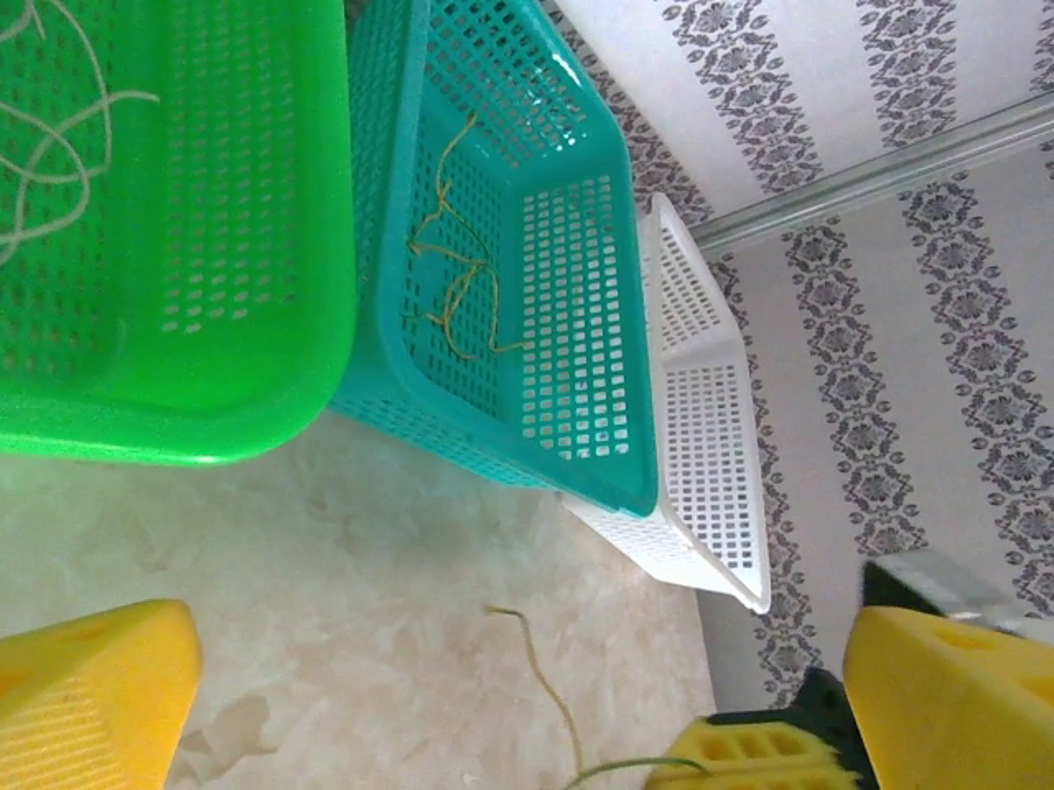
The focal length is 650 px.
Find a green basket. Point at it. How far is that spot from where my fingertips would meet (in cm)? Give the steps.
Where the fingertips would meet: pixel (521, 636), depth: about 9.4 cm
Green basket: pixel (177, 328), depth: about 25.7 cm
Forward = object depth - fingertip depth = 25.7 - 9.4 = 16.3 cm
Right of the fingertips: about -13.6 cm
Down from the fingertips: about -6.3 cm
Straight-line distance = sqrt(forward^2 + right^2 + down^2) = sqrt(16.3^2 + (-13.6)^2 + (-6.3)^2) = 22.1 cm
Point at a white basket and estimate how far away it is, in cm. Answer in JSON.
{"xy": [697, 469], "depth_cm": 70.7}
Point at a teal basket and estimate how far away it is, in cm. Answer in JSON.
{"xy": [550, 412], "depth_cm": 47.7}
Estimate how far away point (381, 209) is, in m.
0.27
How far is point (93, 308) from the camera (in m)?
0.25
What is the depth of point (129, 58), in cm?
28.6
